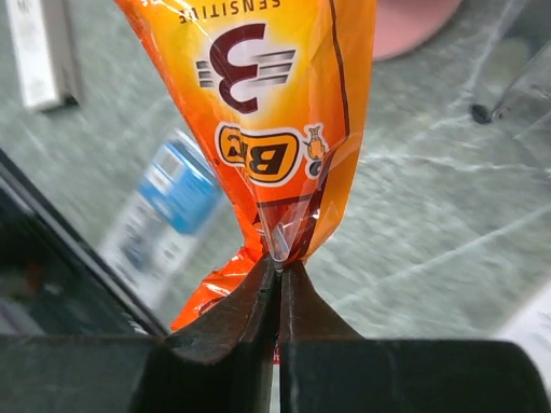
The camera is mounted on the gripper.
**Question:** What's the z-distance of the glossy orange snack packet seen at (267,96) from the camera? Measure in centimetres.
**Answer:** Around 11.0 centimetres

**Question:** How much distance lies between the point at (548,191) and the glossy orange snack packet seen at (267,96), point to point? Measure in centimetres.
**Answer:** Around 32.1 centimetres

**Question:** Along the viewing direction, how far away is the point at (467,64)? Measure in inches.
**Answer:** Around 13.9 inches

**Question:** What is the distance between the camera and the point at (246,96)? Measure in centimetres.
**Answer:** Around 11.0 centimetres

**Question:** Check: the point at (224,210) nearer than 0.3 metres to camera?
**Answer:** No

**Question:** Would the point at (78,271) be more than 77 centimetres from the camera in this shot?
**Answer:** No

